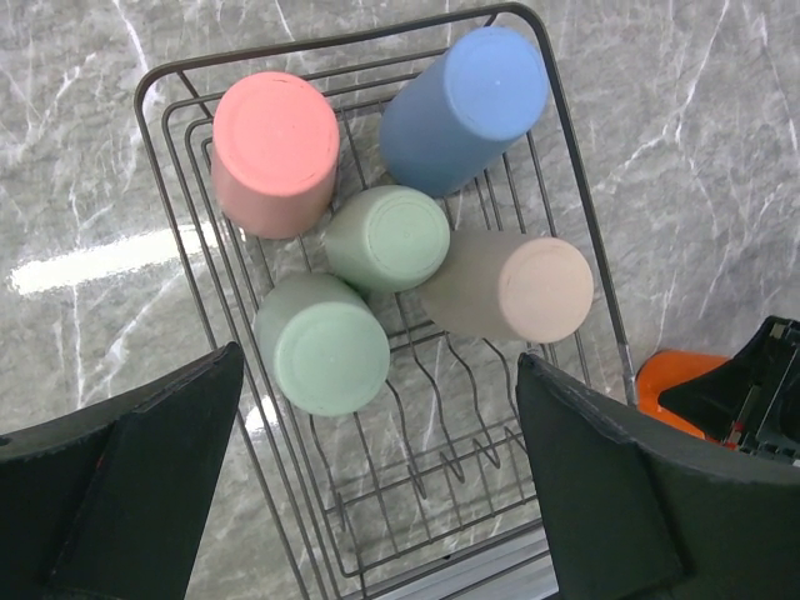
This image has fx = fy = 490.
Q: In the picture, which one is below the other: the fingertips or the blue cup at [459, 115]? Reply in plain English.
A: In the picture, the fingertips are below the blue cup at [459, 115].
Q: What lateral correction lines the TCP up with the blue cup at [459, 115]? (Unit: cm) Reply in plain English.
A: The lateral offset of the blue cup at [459, 115] from the gripper fingertips is 3.6 cm right.
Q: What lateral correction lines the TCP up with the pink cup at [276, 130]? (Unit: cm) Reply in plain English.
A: The lateral offset of the pink cup at [276, 130] from the gripper fingertips is 5.5 cm left.
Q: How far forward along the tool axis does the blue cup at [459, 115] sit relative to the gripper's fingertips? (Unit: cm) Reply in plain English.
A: Looking down the gripper's axis, the fingertips are behind the blue cup at [459, 115] by 16.0 cm.
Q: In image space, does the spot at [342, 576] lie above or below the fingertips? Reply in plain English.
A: In the camera image, the spot at [342, 576] is below the fingertips.
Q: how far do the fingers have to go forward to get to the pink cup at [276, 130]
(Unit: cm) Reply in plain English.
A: Measured along the approach axis, the fingertips are short of the pink cup at [276, 130] by 13.3 cm.
